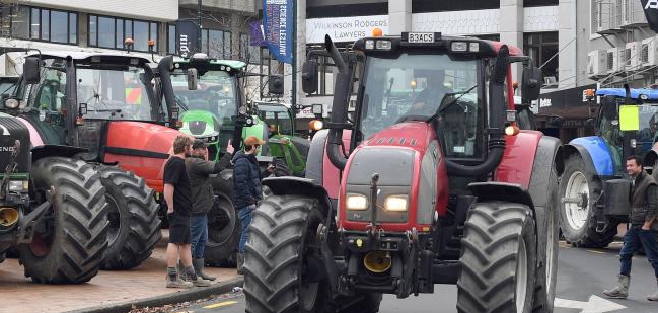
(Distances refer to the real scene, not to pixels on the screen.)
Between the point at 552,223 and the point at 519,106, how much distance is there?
11.7 meters

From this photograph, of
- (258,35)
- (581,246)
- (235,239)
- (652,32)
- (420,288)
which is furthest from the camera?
(258,35)

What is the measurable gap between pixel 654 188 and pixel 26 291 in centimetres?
732

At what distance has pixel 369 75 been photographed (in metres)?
14.9

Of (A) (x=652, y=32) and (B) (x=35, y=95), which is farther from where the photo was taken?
(A) (x=652, y=32)

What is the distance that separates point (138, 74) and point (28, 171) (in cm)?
451

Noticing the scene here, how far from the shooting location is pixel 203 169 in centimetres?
1896

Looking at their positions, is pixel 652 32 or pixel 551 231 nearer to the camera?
pixel 551 231

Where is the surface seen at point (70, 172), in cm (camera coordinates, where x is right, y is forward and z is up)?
(-296, 1854, -19)

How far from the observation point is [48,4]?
65.2 metres

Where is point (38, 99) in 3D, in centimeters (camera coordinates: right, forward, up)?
(-404, 2253, 79)

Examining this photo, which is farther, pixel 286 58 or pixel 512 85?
pixel 286 58

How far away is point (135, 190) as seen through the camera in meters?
20.2

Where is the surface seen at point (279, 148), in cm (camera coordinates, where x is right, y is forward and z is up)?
(-97, 3139, 16)

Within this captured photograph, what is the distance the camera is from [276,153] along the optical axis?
31157 millimetres

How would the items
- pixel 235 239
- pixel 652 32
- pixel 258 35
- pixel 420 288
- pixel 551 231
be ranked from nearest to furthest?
pixel 420 288, pixel 551 231, pixel 235 239, pixel 652 32, pixel 258 35

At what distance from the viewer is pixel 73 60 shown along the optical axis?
22157 millimetres

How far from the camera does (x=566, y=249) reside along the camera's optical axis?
28.5 metres

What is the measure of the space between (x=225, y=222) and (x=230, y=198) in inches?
13.3

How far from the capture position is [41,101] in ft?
73.9

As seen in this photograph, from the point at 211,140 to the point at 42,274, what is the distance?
6.56 metres

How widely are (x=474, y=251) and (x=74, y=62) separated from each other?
10182 millimetres

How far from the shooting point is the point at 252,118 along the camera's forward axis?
26.6m
